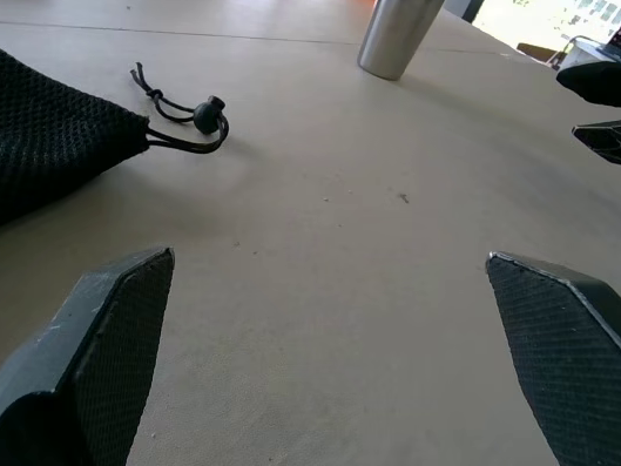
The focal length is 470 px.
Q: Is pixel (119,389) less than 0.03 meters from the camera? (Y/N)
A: N
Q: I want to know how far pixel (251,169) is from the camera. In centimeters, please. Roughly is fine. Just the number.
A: 25
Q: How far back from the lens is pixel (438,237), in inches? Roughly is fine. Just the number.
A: 10
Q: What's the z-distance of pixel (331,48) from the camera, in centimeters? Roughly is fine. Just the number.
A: 45
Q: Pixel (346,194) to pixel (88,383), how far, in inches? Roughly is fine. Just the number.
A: 8
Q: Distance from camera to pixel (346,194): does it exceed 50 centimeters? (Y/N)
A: N
